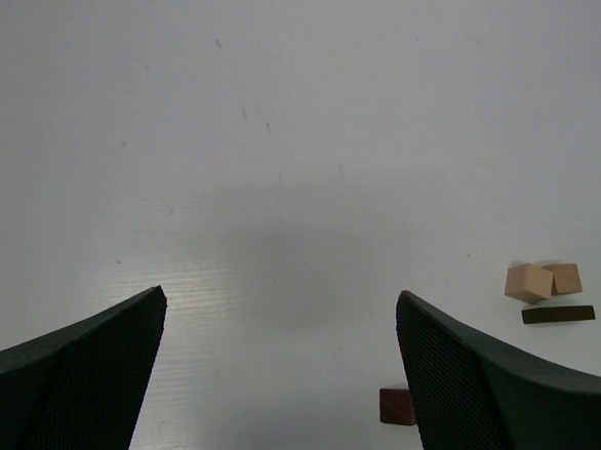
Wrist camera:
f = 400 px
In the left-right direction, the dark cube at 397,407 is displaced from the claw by 98 mm right.
